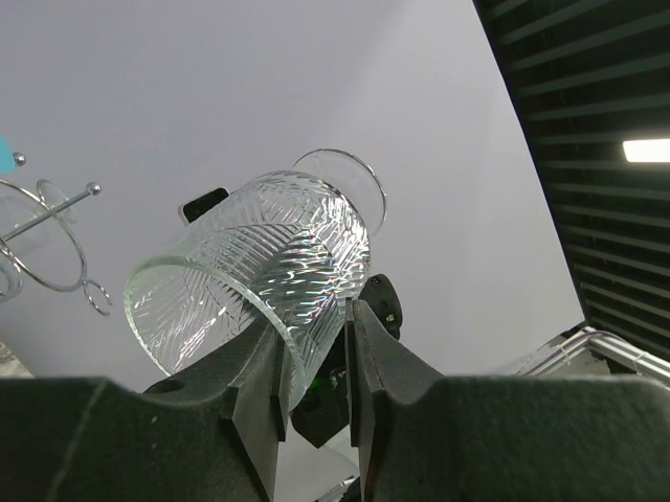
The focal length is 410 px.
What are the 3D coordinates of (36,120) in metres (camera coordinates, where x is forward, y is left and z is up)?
(0.608, 0.453, 0.203)

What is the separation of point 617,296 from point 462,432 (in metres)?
2.921

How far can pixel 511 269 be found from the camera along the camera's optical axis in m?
0.815

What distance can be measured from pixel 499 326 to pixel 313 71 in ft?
1.994

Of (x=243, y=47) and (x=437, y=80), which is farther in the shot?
(x=437, y=80)

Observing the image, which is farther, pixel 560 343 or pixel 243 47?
pixel 560 343

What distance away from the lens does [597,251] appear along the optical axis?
7.849ft

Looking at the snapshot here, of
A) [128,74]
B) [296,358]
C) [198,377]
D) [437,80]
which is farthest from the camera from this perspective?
[437,80]

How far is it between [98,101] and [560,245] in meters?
0.869

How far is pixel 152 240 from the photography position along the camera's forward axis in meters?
0.676

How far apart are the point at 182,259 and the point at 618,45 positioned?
84.16 inches

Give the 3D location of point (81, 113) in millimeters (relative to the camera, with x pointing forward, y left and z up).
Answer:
(619, 392, 218)

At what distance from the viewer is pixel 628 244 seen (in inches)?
86.29

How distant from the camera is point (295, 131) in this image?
68.0 centimetres

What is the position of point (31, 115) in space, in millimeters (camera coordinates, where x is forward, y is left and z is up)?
(606, 458, 210)

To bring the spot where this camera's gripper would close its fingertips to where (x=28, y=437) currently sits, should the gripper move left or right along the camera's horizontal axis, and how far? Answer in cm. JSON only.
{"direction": "left", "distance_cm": 1.7}

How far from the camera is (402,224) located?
750 mm

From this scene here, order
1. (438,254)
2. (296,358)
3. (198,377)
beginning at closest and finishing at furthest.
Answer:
(198,377)
(296,358)
(438,254)

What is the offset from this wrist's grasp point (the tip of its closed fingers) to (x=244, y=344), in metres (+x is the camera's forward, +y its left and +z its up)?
(-0.052, 0.015, -0.002)

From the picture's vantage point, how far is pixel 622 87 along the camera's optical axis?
174.8 centimetres

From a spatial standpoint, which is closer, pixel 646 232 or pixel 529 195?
pixel 529 195

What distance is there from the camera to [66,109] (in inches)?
24.15

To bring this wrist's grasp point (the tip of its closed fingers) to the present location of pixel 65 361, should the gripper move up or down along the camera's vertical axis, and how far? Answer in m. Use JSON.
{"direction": "down", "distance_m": 0.158}

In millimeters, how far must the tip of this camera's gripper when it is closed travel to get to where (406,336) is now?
684

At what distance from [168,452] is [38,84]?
0.748 metres

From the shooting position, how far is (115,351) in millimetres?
701

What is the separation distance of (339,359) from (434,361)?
49.7 centimetres
